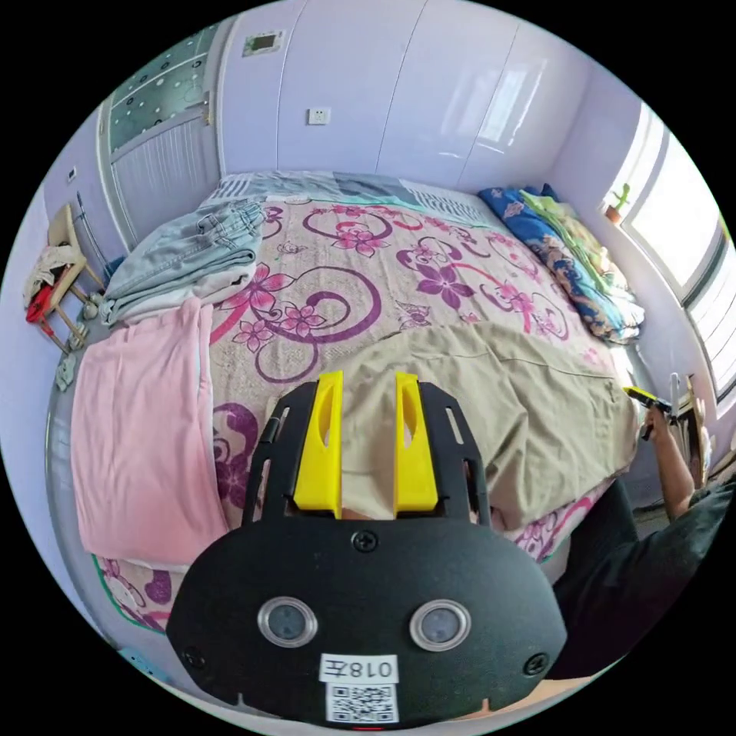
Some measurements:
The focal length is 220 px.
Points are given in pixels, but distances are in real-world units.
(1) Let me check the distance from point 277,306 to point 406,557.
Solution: 36.8 cm
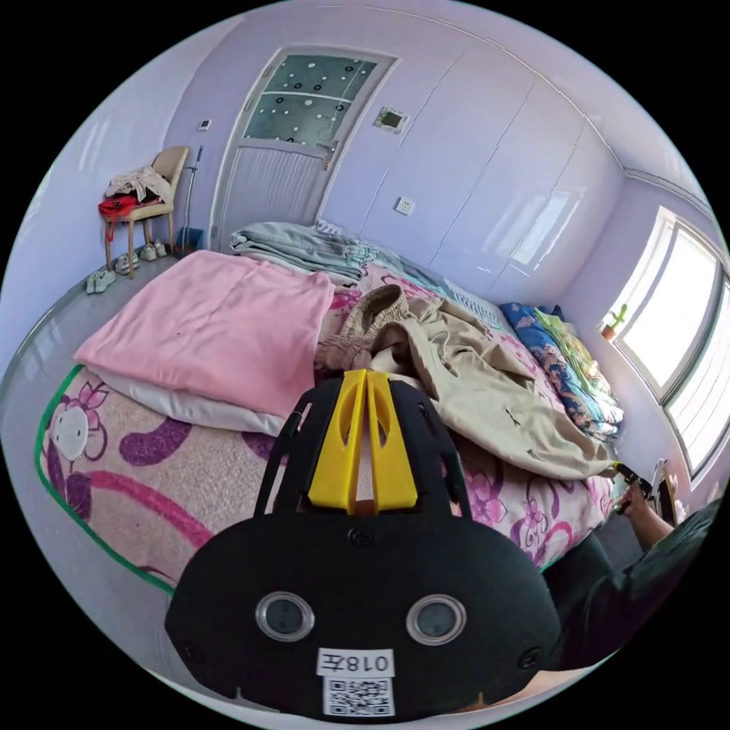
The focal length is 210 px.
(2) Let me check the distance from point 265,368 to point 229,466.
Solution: 11.1 cm
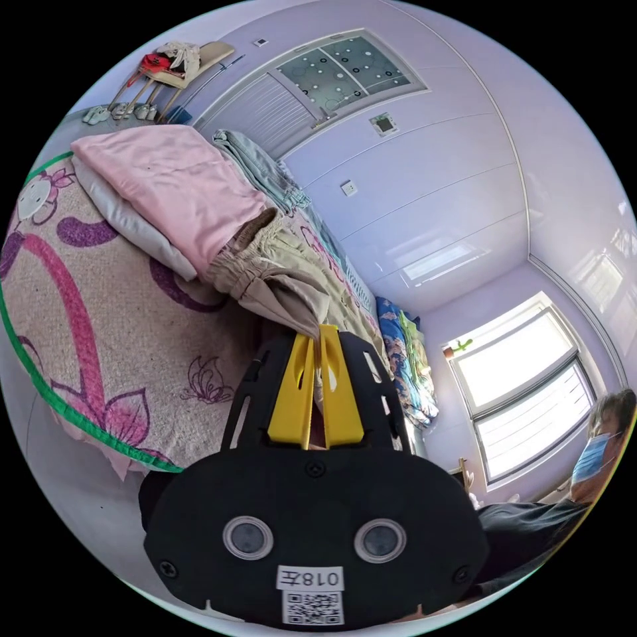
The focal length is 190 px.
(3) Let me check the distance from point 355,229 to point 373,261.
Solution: 34.3 cm
